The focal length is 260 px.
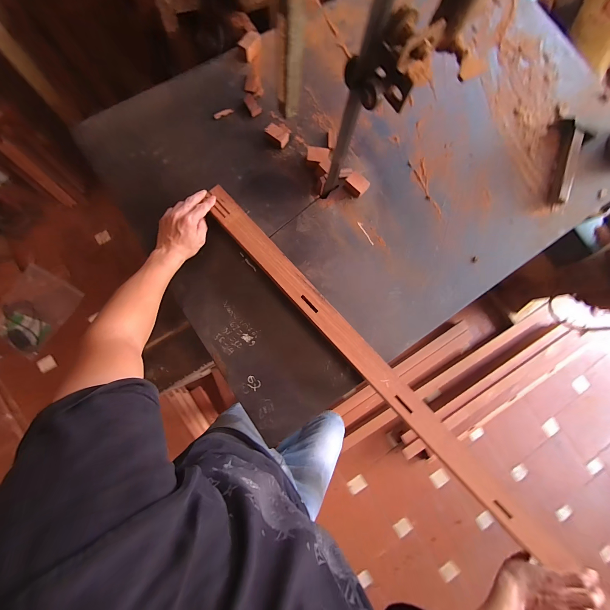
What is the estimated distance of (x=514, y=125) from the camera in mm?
696

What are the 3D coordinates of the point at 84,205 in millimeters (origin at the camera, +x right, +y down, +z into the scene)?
(-1138, -515, 1355)

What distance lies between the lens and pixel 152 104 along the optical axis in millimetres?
631

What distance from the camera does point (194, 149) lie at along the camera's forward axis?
0.63m

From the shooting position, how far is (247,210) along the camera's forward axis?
2.012ft

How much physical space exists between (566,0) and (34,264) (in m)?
3.25

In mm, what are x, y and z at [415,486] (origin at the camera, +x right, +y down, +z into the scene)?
(578, 946, 1366)

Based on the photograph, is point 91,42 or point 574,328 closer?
point 91,42

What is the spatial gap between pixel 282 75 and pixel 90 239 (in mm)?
1308

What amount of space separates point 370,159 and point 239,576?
0.77 m

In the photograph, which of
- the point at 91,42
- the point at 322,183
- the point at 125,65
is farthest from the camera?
the point at 125,65

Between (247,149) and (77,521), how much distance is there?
71.2 cm

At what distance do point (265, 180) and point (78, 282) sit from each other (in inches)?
51.49

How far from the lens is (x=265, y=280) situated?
1.970ft

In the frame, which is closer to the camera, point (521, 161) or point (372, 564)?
point (521, 161)

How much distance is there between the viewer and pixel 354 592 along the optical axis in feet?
0.86

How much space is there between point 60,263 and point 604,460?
10.401 ft

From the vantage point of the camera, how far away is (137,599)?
0.12 m

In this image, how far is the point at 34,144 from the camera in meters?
1.19

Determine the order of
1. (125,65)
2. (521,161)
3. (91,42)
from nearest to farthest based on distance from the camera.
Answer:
(521,161) < (91,42) < (125,65)

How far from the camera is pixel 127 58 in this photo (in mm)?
1200

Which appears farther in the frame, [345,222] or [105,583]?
[345,222]

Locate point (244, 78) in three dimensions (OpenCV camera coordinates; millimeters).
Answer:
(-152, -568, 658)
